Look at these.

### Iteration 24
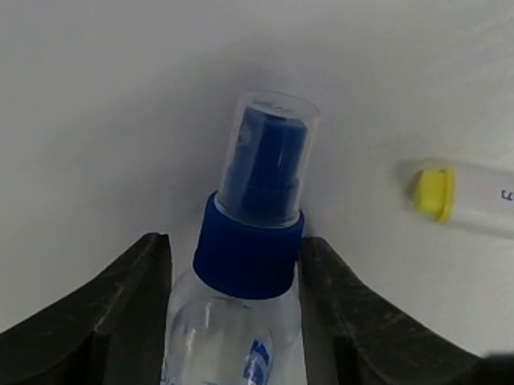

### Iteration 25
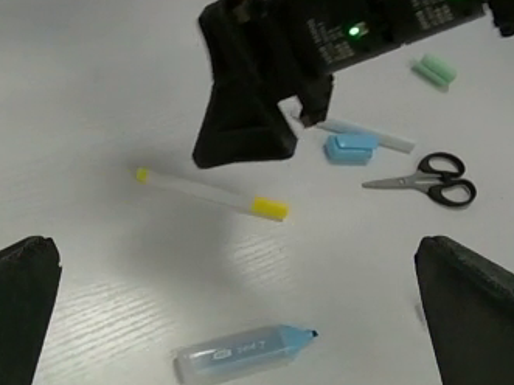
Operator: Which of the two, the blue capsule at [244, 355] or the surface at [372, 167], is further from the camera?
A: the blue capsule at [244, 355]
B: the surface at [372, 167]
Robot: B: the surface at [372, 167]
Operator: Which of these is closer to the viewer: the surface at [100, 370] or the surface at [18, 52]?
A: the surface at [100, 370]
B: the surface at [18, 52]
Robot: A: the surface at [100, 370]
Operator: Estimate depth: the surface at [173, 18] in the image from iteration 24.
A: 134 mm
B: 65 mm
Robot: A: 134 mm
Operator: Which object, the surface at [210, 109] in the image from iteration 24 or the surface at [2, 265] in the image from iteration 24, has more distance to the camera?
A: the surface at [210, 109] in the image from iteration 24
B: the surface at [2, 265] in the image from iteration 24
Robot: B: the surface at [2, 265] in the image from iteration 24
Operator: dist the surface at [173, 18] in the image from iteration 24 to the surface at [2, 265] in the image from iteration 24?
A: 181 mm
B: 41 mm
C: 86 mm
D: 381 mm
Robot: C: 86 mm
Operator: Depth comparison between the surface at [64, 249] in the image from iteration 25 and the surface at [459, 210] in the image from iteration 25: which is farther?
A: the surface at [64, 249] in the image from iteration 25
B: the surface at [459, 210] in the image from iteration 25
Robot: B: the surface at [459, 210] in the image from iteration 25
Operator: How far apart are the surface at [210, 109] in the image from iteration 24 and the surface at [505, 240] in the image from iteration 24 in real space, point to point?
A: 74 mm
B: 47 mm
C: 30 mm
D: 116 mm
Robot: A: 74 mm
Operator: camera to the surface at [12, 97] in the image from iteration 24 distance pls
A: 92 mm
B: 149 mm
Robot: B: 149 mm
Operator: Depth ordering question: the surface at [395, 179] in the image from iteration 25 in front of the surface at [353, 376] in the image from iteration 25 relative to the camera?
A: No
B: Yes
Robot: A: No
